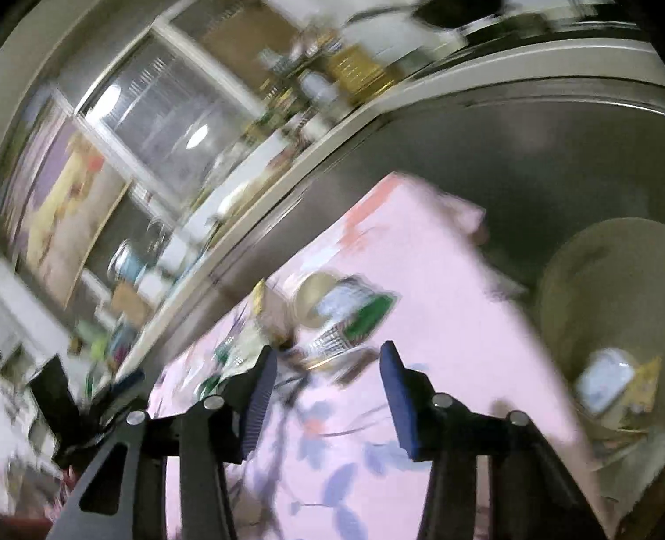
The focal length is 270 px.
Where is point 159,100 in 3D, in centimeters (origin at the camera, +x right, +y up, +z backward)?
(-95.6, 97.0, -105.5)

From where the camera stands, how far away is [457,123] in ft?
1.61

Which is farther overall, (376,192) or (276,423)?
(376,192)

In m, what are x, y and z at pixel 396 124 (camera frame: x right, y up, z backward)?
(0.194, 0.446, -0.724)

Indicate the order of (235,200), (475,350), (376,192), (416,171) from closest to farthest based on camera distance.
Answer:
1. (475,350)
2. (376,192)
3. (416,171)
4. (235,200)

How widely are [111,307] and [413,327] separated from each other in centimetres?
174.1

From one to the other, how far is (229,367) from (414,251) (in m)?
0.27

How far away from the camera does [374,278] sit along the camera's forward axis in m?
0.34

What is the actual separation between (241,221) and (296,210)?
16.7 cm

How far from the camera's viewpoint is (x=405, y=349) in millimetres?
233

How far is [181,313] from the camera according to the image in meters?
0.80

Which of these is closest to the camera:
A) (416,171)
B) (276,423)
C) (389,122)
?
(276,423)

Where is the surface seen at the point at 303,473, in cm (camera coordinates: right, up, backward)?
(-2.8, -20.0, -21.0)

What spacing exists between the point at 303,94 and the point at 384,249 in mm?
958

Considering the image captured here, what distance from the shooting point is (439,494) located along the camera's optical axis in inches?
1.60

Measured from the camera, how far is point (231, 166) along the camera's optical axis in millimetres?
1156

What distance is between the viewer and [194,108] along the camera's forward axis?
1125 mm

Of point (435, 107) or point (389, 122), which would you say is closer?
point (435, 107)

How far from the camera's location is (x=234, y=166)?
1155 mm

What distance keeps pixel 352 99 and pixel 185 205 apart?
3.145ft

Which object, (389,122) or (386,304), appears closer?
(386,304)

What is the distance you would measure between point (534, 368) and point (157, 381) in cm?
106.7

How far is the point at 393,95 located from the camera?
589 millimetres
